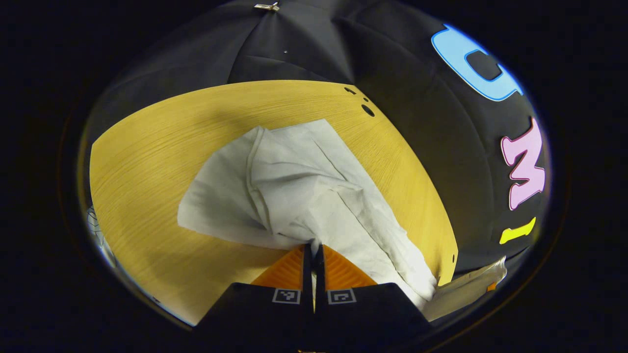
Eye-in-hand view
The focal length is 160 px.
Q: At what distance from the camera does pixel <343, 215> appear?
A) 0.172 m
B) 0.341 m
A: A
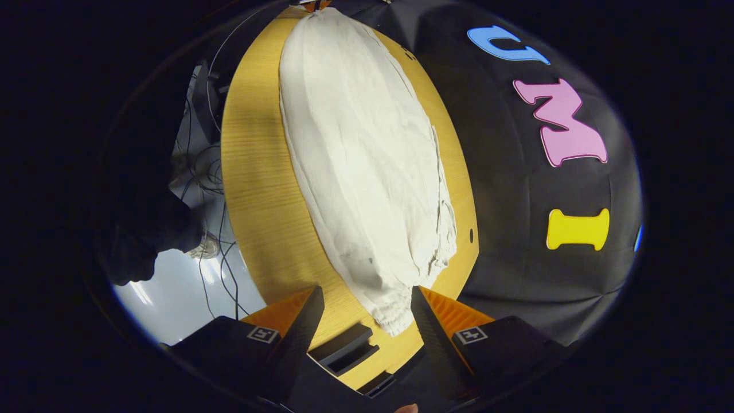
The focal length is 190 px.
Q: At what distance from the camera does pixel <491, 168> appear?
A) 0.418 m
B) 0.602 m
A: B
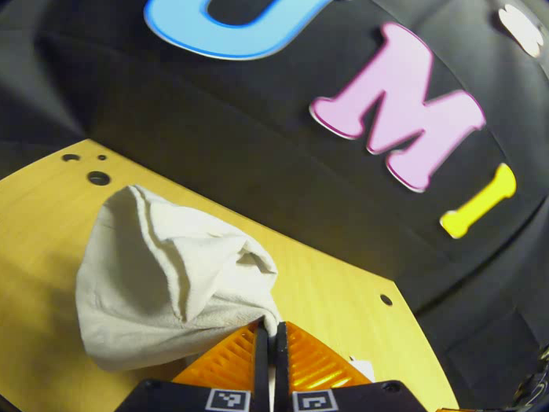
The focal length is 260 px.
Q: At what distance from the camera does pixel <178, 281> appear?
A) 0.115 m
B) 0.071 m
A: A
